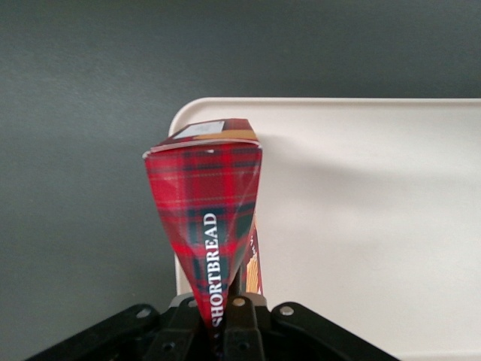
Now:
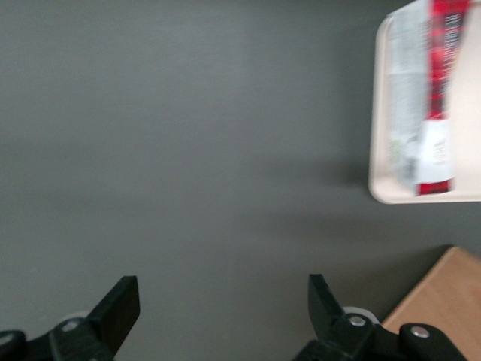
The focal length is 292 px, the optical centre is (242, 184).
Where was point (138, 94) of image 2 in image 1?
out of view
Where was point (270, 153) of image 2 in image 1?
[28, 297]
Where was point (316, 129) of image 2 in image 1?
[98, 263]
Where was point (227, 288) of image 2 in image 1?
out of view
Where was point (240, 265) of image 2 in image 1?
out of view
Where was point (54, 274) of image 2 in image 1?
out of view
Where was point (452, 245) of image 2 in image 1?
out of view
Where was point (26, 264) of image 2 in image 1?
out of view
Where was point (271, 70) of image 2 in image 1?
[15, 172]
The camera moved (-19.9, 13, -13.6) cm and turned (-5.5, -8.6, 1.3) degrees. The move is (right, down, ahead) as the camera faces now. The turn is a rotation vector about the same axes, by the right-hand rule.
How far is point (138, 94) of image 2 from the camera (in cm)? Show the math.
Same point in image 1: out of view, so can't triangulate
Estimated depth ≈ 44.1 cm
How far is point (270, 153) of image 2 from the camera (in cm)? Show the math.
Same point in image 1: (28, 297)
Lens distortion: small
Without the rotation = (28, 297) rotated by (5.5, 8.6, -1.3) degrees = (96, 261)
Shift in x = 96 − 270 = -174 px
Pixels from centre = 96 − 242 = -146 px
Depth = (focal length × move right − pixels from centre × move ahead) / shift = (292 × (-19.9) − (-146) × (-13.6)) / (-174) = (-5810.8 − 1985.6) / (-174) = -7796.4 / (-174) = 44.8 cm
